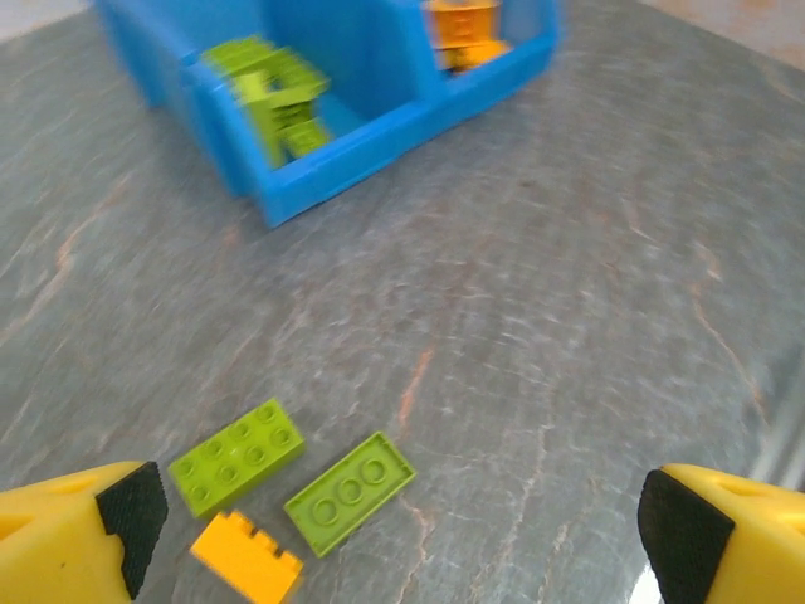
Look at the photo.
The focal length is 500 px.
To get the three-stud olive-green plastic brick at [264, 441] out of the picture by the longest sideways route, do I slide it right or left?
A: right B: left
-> A
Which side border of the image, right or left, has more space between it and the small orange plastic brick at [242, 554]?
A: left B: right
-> B
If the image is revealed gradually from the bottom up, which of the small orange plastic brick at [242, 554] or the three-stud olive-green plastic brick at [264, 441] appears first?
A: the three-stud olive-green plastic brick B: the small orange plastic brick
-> B
